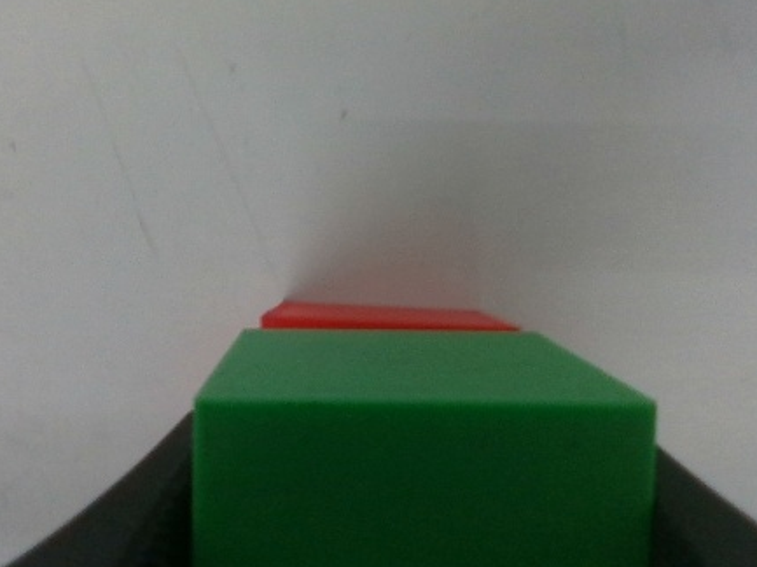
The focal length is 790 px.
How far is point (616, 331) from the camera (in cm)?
20.0
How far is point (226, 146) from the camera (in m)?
0.196
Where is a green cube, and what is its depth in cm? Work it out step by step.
Pixel: (423, 464)
Opposite edges: (193, 443), (654, 443)
Span in the image = 654 - 193 = 461 px
Actual span ≈ 5.6 cm
Depth = focal length · actual span / span in the image = 790 · 5.6 / 461 = 9.6 cm
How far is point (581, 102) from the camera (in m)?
0.197
